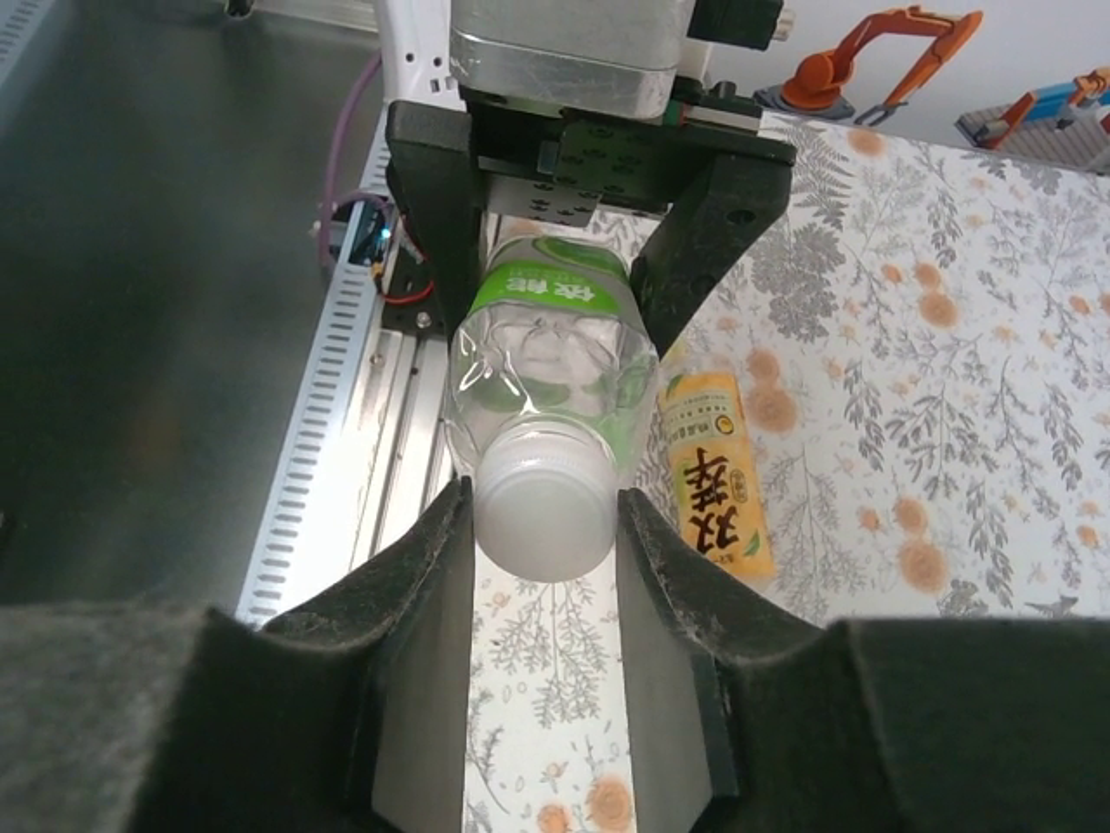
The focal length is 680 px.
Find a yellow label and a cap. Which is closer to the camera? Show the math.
Yellow label: at (722, 521), depth: about 47.7 cm
Cap: at (545, 478), depth: about 14.3 cm
Comparison: 14.3 < 47.7
Answer: cap
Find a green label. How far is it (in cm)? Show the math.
Position in the image: (529, 282)
Endpoints: (482, 284), (605, 289)
Apparent size = sqrt((605 - 482)^2 + (289 - 284)^2) = 123 px
True size: about 3.7 cm
Depth = focal length * true size / apparent size = 680 * 3.7 / 123 = 20.5 cm
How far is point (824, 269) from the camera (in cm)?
66.1
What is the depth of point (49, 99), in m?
0.63
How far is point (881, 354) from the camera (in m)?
0.63
